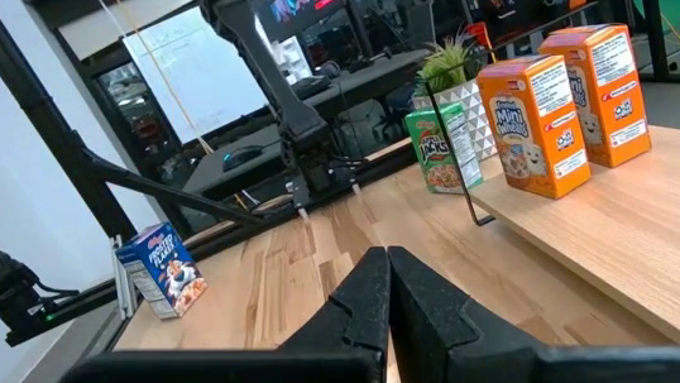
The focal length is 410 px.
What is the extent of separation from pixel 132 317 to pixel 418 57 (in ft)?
2.97

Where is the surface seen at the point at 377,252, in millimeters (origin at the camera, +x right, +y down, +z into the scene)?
(9, 15, 100)

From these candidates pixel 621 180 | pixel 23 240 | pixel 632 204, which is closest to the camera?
pixel 632 204

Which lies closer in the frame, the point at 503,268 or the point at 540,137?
the point at 540,137

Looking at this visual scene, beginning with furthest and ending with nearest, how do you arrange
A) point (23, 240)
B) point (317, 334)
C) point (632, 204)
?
point (23, 240) > point (632, 204) > point (317, 334)

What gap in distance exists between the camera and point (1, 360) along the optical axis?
86.53 inches

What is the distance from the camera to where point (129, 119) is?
280.9 cm

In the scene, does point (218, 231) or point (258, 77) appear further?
point (218, 231)

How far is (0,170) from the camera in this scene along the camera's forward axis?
2.51 meters

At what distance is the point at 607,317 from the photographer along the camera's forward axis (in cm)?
29.2

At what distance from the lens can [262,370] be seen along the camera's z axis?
1.37 inches

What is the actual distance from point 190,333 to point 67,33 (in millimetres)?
3019

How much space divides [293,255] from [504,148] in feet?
1.13

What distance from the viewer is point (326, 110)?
1.14m

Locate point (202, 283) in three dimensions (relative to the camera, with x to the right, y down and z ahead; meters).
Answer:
(-0.214, 0.144, 0.645)

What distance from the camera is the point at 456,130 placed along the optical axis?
54.4cm

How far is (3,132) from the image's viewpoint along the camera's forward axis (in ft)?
8.43

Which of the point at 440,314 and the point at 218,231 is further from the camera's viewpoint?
the point at 218,231

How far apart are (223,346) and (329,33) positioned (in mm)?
2106

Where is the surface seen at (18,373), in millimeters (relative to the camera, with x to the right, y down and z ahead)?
(-1740, 985, 2237)

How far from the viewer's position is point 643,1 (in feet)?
8.84

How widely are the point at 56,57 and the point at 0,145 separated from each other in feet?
2.35

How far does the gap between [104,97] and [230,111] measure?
33.00 inches
